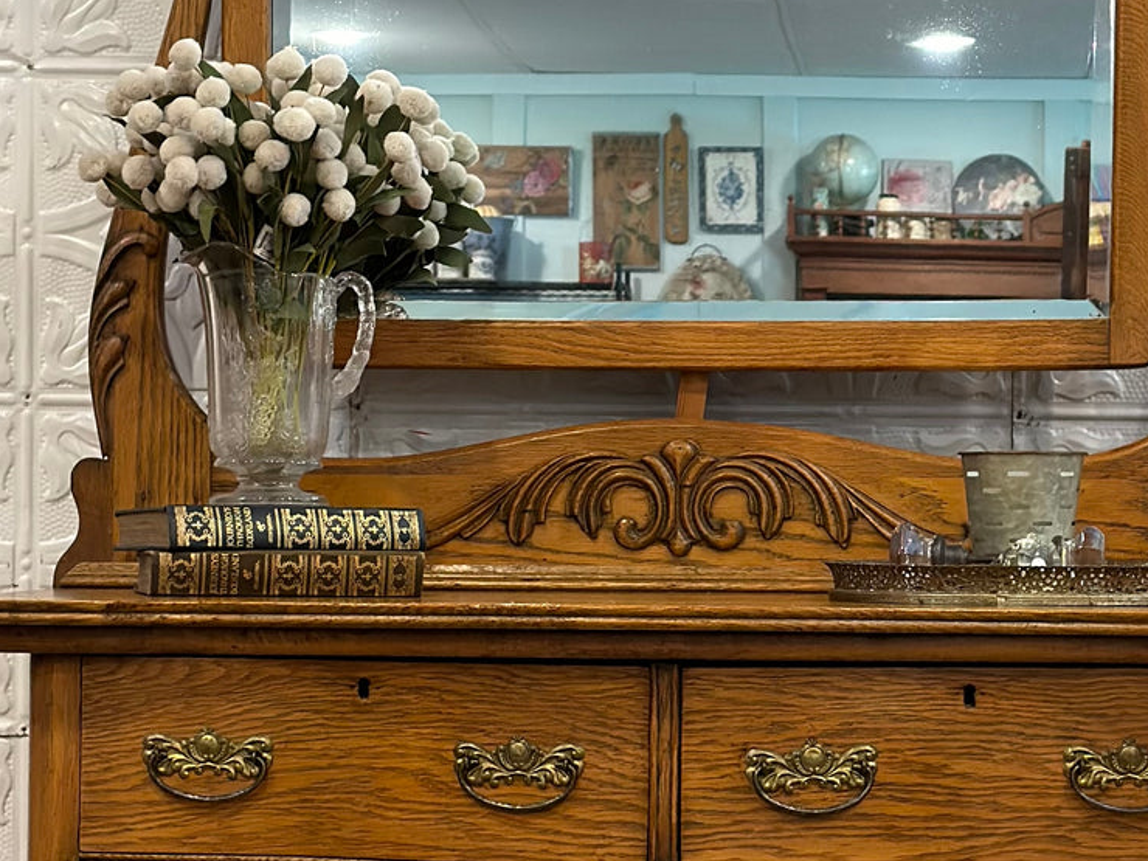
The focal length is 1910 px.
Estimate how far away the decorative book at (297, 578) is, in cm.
177.0
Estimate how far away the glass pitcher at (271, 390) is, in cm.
198.9
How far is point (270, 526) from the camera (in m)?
1.794
